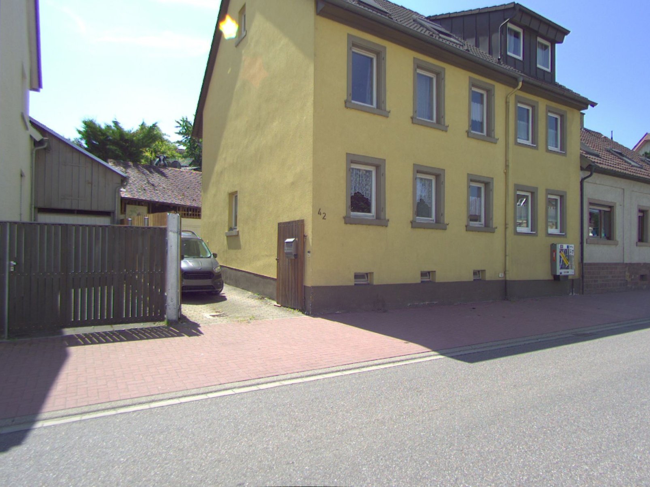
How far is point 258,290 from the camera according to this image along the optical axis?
436 inches

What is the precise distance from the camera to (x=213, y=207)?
1469 centimetres

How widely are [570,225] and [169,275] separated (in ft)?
46.3

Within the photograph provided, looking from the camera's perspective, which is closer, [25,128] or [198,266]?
[198,266]

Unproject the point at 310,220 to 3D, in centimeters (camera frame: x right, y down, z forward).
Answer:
(-34, -51, 901)

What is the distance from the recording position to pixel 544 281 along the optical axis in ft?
46.3

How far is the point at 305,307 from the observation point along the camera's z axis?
29.3 ft

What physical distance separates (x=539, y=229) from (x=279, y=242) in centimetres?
941

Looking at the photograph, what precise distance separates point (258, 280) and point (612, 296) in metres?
11.7

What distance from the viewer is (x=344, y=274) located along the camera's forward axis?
9453 millimetres

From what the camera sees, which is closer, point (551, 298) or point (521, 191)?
point (551, 298)

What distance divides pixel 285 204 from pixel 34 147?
31.4 ft

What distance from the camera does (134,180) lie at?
18607 millimetres

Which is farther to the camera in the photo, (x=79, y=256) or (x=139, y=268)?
(x=139, y=268)

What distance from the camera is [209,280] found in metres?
10.5

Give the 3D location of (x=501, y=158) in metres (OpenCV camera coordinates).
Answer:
(5.51, -2.55, 12.83)

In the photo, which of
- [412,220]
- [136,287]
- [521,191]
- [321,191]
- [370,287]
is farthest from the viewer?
[521,191]

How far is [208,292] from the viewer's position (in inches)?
439

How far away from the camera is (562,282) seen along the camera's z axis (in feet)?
48.0

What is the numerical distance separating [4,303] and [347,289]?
6.53 m

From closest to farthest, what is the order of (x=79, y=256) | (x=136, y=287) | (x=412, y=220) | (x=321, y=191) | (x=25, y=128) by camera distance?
(x=79, y=256)
(x=136, y=287)
(x=321, y=191)
(x=412, y=220)
(x=25, y=128)

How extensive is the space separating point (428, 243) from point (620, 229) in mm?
11261

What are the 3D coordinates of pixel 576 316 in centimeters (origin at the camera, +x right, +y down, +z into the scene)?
(605, 169, 990)
